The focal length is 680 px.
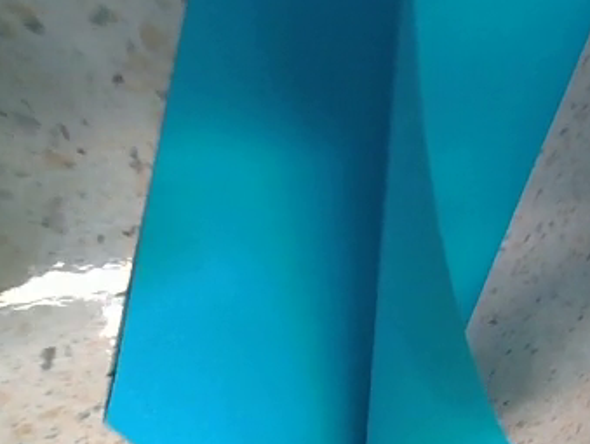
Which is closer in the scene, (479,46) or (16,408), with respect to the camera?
(16,408)

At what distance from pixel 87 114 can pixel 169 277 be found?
3.2 cm

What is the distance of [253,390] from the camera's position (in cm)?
14.3

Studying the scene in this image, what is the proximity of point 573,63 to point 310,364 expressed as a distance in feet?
0.31

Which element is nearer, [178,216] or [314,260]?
[178,216]

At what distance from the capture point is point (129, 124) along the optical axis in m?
0.11

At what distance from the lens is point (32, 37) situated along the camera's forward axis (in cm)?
9.4

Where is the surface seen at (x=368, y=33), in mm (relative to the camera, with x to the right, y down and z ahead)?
(13, -33, 124)

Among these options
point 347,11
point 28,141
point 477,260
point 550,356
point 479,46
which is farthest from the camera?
point 550,356

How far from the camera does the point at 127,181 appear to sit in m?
0.11

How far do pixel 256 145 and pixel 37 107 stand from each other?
0.118 ft

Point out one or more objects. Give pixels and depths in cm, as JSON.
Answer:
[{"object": "paper", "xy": [308, 223], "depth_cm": 13.4}]

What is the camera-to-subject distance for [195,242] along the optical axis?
0.12m

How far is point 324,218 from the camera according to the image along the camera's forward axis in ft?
0.44

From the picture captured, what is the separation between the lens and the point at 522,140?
163mm

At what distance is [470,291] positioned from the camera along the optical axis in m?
0.18

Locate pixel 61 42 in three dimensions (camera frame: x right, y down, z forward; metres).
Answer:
(-0.030, -0.023, 0.096)
